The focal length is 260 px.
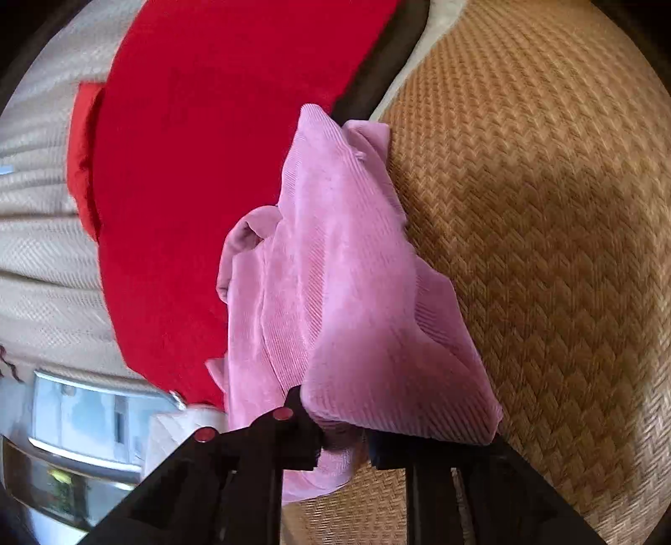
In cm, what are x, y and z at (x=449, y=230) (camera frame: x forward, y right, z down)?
(14.2, 6.5, -3.6)

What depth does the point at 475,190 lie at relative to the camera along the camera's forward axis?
0.413 ft

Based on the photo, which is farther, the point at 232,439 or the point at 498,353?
the point at 498,353

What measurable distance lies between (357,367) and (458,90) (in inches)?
7.73

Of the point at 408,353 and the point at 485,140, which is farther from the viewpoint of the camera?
the point at 485,140

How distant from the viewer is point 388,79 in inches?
8.14

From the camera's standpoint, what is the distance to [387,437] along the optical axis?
74 mm

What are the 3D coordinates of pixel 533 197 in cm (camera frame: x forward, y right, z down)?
(9.5, 9.5, -4.6)

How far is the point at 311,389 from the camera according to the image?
8.2cm

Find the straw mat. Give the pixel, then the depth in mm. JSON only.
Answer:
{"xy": [545, 209], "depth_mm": 90}

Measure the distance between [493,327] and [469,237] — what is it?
0.05 m

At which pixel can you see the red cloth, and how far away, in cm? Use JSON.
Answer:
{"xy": [176, 167], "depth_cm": 30.8}

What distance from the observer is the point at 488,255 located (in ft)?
0.39

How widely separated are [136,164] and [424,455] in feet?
1.75

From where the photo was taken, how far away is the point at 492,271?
116 mm

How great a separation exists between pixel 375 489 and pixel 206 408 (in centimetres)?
67.8

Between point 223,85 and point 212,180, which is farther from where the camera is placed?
point 212,180

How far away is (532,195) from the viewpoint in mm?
95

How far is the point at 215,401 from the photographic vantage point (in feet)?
2.24
